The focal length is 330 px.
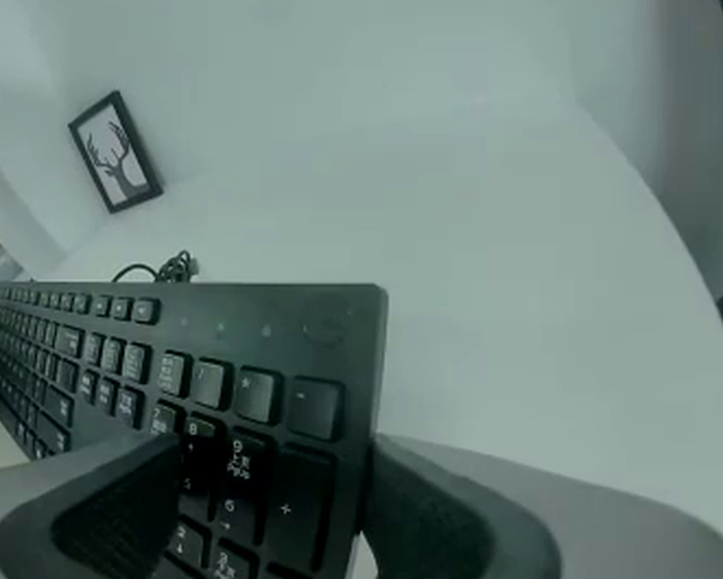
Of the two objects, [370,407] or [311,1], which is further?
[311,1]

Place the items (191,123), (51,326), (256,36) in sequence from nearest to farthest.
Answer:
(51,326) → (256,36) → (191,123)

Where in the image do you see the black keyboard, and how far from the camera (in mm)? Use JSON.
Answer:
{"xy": [232, 355], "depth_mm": 100}

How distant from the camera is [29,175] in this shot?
375mm

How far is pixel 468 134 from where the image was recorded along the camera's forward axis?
0.335 m

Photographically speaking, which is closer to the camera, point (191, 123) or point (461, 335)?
point (461, 335)

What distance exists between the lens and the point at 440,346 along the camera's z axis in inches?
7.31

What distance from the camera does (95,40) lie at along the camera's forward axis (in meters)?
0.327

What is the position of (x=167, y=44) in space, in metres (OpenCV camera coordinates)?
(-0.255, -0.350, 0.340)

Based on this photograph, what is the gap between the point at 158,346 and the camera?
10.6 centimetres

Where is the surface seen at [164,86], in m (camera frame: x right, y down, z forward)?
(-0.285, -0.314, 0.389)

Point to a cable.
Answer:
(149, 269)

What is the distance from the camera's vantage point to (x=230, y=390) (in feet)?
0.324

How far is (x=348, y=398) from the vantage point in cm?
9.4

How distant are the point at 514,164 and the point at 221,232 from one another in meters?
0.299

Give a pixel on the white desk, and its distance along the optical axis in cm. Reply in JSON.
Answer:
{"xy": [518, 114], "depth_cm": 33.8}

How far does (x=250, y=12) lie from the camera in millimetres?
309

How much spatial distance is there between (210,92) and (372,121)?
237 millimetres

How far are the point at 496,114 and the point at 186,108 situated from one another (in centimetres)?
43.1

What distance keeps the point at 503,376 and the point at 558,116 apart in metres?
0.303
